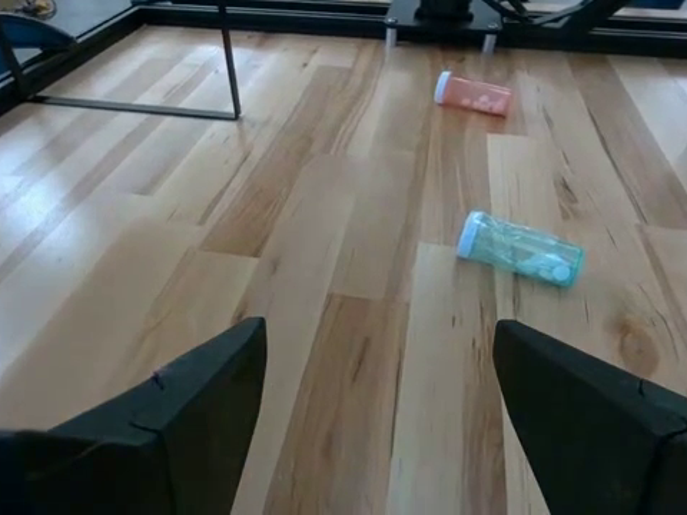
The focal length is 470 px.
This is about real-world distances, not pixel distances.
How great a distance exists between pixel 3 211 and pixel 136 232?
95 millimetres

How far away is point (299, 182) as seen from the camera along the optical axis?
318 millimetres

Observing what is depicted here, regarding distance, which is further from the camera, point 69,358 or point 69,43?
point 69,43

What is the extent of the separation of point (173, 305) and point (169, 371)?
6.85 inches

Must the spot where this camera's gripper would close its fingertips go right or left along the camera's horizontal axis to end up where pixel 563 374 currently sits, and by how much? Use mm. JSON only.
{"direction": "right", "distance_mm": 27}

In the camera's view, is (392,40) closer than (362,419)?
No

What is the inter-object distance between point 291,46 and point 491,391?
1.436 feet

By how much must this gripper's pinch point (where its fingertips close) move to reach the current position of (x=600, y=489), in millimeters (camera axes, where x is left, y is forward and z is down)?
(-29, -38, 16)

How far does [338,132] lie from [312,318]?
18.7 cm

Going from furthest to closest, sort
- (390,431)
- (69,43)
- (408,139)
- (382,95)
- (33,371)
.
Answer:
(69,43) > (382,95) > (408,139) > (33,371) > (390,431)

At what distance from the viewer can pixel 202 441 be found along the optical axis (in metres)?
0.07

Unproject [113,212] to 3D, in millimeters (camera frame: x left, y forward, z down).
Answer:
(146, 295, -29)

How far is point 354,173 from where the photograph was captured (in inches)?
12.78

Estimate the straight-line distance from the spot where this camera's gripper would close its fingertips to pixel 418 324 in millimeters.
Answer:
123

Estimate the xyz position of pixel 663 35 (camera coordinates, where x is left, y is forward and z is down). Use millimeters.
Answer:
(-333, 476, -232)

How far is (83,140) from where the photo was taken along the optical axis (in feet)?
1.18

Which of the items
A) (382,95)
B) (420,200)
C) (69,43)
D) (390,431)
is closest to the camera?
(390,431)

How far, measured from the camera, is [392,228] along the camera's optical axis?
283 mm

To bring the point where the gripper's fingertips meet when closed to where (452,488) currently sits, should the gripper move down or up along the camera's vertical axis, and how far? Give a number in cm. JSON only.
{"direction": "down", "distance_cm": 6.7}

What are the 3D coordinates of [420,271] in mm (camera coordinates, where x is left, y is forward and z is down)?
(-42, 256, 8)

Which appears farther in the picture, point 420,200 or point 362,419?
point 420,200

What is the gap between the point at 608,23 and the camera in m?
0.49

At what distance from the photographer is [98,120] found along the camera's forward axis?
0.39m

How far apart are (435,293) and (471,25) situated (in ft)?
1.21

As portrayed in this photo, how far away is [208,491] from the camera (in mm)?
71

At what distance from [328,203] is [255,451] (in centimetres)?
16.3

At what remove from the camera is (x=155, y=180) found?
0.32 meters
